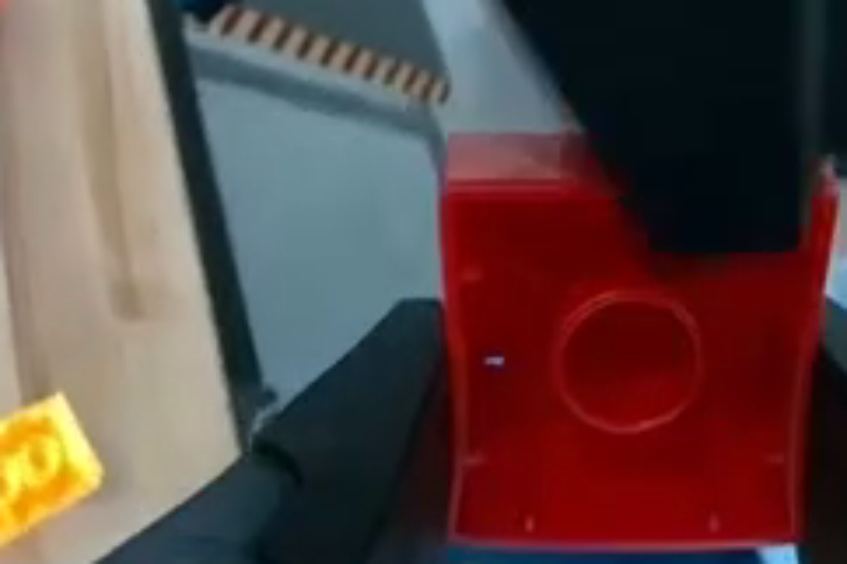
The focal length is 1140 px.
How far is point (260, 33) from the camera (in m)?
2.159
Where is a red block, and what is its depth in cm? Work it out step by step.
Position in the image: (631, 352)
Edges: (450, 337), (814, 355)
Apparent span = sqrt((814 - 450)^2 + (355 - 337)^2) = 364 px
Actual span: about 3.0 cm
Depth = focal length * actual span / apparent span = 1140 * 3.0 / 364 = 9.4 cm
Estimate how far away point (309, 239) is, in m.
1.954
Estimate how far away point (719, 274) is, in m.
0.096
